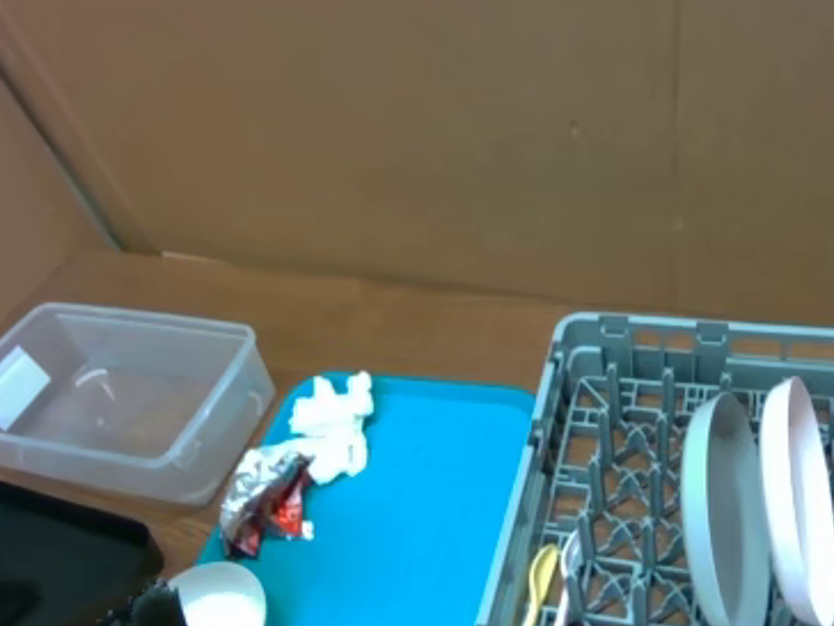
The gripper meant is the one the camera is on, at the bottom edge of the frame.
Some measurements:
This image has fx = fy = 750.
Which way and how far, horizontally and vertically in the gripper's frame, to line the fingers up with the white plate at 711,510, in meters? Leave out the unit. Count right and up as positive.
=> [0.120, -0.238]
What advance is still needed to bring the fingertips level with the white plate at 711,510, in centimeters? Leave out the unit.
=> 33.8
